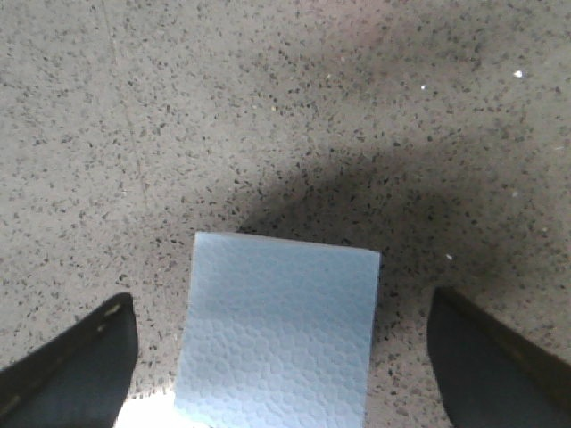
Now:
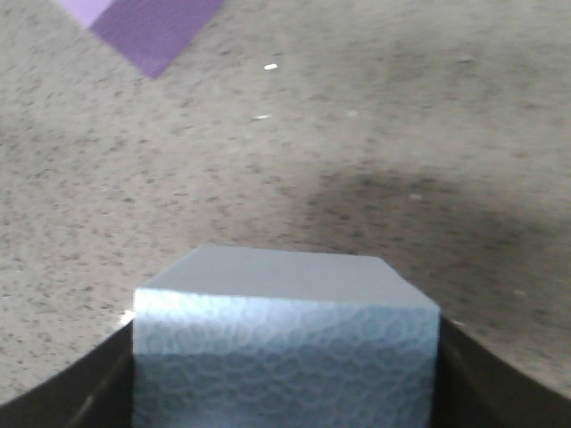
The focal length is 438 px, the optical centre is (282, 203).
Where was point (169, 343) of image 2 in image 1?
moved
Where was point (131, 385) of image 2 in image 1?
on the gripper
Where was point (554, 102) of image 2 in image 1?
[78, 83]
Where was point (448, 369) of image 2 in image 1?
on the gripper
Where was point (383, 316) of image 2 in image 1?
moved
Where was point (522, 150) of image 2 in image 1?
[64, 137]
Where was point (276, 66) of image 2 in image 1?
out of view
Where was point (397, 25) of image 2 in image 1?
out of view
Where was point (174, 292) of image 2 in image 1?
moved
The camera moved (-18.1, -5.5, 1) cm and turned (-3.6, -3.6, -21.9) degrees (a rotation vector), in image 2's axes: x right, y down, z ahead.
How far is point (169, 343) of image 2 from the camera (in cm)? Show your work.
In image 1: it moved, so can't triangulate
Estimated depth ≈ 8.8 cm
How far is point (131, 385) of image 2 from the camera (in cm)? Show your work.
In image 1: it moves with the camera, so can't triangulate
Estimated depth ≈ 8.3 cm
